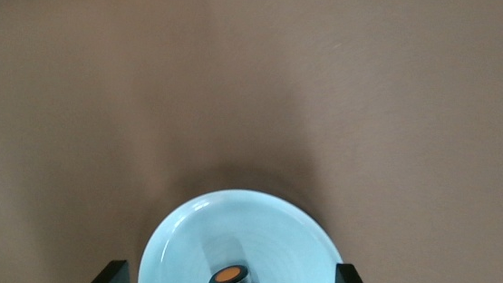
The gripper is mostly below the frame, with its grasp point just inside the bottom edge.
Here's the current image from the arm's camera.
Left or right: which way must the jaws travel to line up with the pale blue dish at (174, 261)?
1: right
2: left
2
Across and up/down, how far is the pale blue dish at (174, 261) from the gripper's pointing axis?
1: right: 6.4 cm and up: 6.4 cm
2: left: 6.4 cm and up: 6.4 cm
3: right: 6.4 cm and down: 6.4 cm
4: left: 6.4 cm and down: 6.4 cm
4
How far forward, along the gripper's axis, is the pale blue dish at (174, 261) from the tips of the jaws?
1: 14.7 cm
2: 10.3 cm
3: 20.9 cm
1
